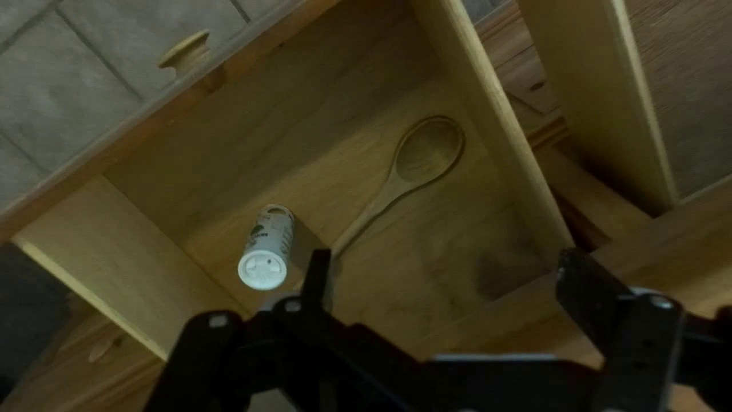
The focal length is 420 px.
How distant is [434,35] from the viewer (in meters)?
0.328

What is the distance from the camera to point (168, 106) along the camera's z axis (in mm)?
244

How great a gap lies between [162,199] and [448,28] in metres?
0.321

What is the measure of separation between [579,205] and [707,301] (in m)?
0.173

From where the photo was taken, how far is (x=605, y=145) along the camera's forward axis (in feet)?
1.215

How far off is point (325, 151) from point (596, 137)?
25.1 centimetres

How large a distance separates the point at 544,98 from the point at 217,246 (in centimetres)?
39.0

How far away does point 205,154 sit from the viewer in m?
0.406

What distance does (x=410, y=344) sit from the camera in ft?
1.783

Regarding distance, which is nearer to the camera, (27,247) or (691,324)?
(691,324)

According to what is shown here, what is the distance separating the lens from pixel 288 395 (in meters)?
0.112

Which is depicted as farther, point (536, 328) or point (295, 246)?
point (295, 246)

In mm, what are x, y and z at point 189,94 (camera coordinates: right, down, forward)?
(-103, -66, 242)

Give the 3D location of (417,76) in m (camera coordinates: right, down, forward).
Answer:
(0.046, -0.121, 0.386)

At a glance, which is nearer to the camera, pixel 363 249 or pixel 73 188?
pixel 73 188

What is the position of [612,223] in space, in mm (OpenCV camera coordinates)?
(192, 12, 329)

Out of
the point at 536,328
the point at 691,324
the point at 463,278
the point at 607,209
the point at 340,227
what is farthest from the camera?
the point at 463,278

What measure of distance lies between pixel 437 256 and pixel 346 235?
0.111 meters

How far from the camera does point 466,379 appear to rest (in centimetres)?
8.6

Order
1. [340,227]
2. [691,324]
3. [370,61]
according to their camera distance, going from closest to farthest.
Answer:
[691,324]
[370,61]
[340,227]

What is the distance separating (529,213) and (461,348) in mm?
172

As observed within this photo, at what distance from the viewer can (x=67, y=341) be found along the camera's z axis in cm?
96.2

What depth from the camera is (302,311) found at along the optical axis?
0.113 metres
